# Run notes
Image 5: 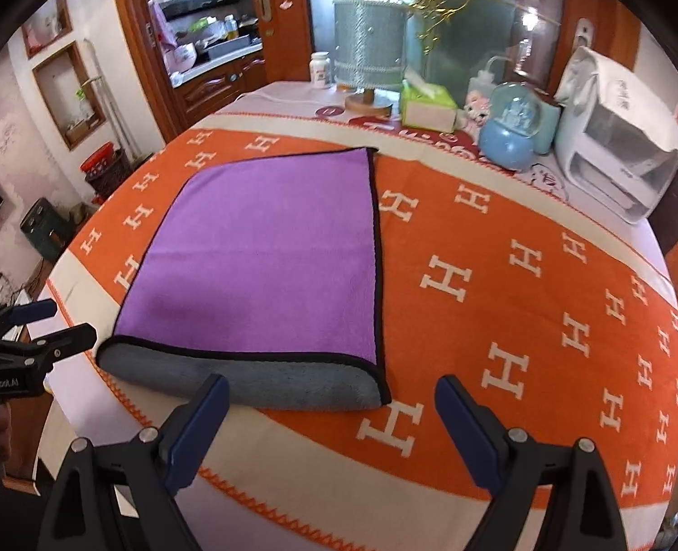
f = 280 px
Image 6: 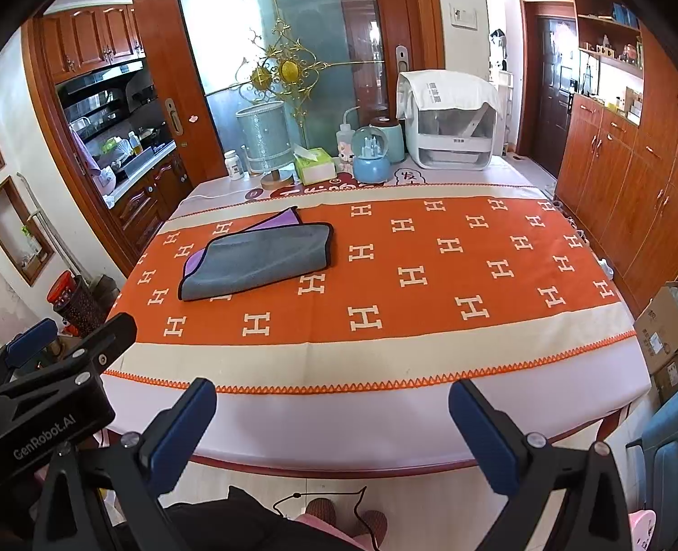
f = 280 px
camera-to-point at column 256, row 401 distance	33.7 centimetres
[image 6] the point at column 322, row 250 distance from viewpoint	49.1 centimetres
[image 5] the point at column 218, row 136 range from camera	46.7 centimetres
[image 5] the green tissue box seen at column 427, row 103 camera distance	40.8 centimetres
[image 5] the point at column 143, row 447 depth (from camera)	5.9 centimetres
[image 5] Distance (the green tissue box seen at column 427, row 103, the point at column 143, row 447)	55.0 centimetres
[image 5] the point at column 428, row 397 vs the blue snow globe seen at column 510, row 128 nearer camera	the point at column 428, row 397
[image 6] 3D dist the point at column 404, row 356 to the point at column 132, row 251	158.0 centimetres
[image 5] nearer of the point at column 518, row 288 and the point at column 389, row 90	the point at column 518, row 288
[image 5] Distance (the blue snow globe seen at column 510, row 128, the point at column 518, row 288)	27.9 centimetres
